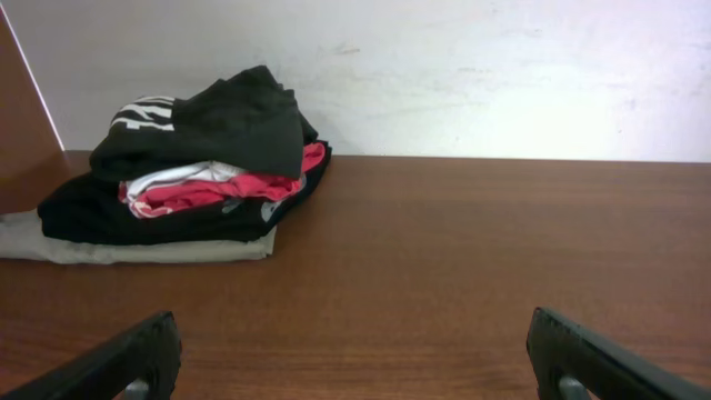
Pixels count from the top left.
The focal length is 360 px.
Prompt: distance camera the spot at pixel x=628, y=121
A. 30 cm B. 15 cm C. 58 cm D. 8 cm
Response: C

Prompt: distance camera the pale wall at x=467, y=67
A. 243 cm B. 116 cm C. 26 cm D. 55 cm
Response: D

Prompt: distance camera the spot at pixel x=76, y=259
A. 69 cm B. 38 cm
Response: B

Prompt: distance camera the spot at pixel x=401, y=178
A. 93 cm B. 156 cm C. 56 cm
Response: C

